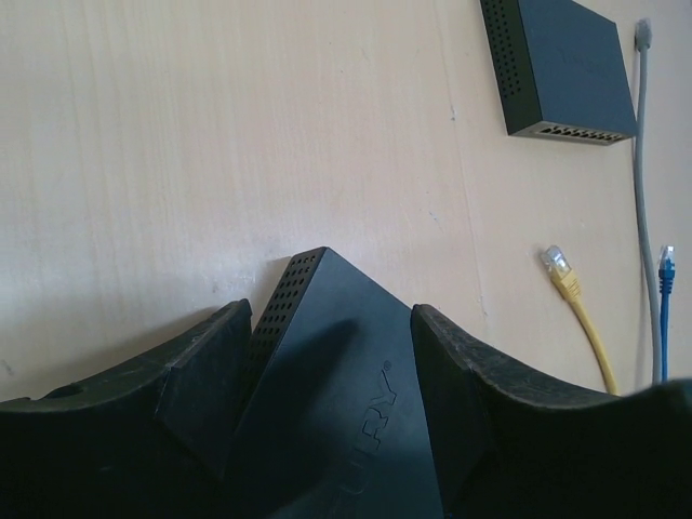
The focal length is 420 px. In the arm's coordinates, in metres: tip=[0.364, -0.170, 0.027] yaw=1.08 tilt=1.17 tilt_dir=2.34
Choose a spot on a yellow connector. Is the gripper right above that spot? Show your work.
Yellow connector: at (563, 276)
Where the gripper would land: (332, 311)
Offset right in the picture ≈ 0.206 m
Offset up in the picture ≈ 0.032 m
Picture right, in the arm's axes = (cos(yaw), sin(yaw)) = (cos(1.08), sin(1.08)) = (0.471, 0.882)
Picture up, in the arm's axes = (-sin(yaw), cos(yaw)) = (-0.882, 0.471)
Move = offset right × picture right + offset up × picture up = 0.206 × (0.471, 0.882) + 0.032 × (-0.882, 0.471) = (0.069, 0.197) m
New position = tip + move = (0.364, -0.170) + (0.069, 0.197) = (0.433, 0.027) m
Length of the move = √(0.069² + 0.197²) = 0.209 m
Lined up (within 0.02 m)? 0.209 ≥ 0.02, so no
